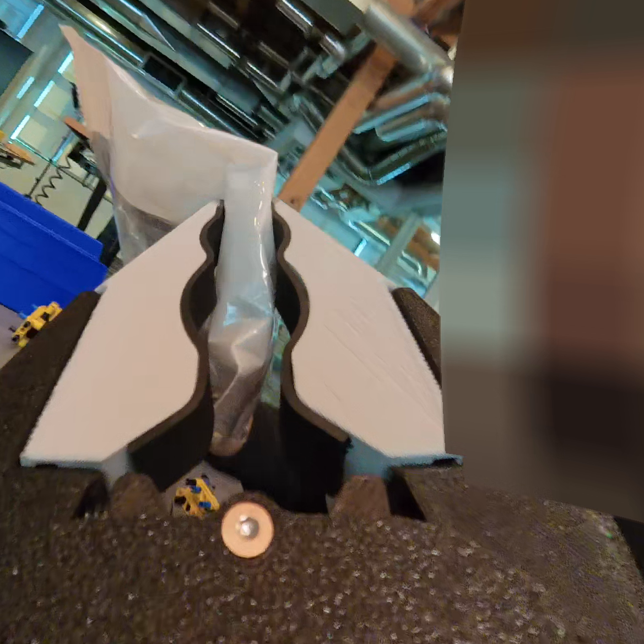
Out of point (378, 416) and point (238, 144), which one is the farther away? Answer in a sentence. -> Looking at point (378, 416) and point (238, 144), the one further back is point (238, 144).
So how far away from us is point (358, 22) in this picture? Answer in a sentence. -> The picture puts point (358, 22) at a depth of 99.8 inches.
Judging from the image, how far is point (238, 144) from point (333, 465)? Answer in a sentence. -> The direct distance between point (238, 144) and point (333, 465) works out to 3.4 inches.
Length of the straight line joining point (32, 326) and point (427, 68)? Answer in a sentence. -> The distance from point (32, 326) to point (427, 68) is 115.0 inches.
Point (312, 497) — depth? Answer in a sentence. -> The camera sees point (312, 497) at a depth of 20.0 inches.
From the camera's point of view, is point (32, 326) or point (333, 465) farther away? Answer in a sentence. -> Ranking point (333, 465) and point (32, 326) by depth, the farther comes out as point (32, 326).
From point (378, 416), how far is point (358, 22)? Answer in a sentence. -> The segment joining point (378, 416) and point (358, 22) has a length of 122.1 inches.
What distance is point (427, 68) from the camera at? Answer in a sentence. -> Seen from the camera, point (427, 68) lies at a depth of 105.1 inches.
